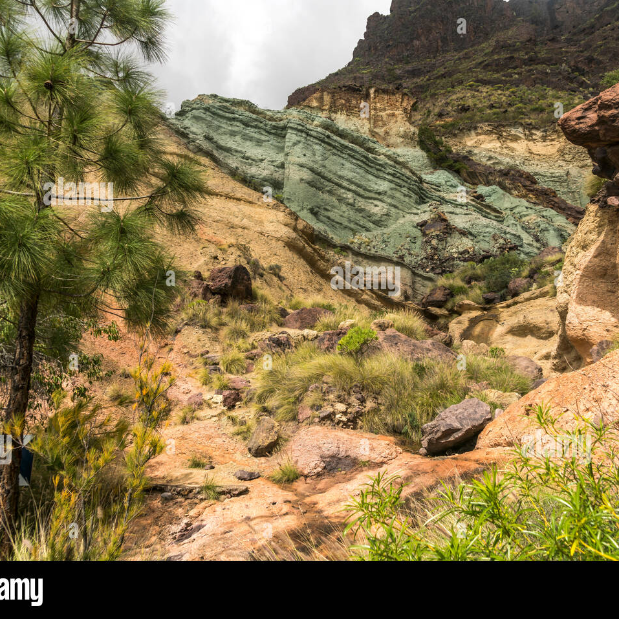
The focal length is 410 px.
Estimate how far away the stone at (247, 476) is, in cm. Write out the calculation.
Edges: (234, 473), (259, 476)
Real size ≈ 31.5 cm
Size in pixels = √((259 - 234)² + (476 - 473)²) = 25 px
Distance from the camera = focal length · real size / size in pixels = 410 · 31.5 / 25 = 516.6 cm
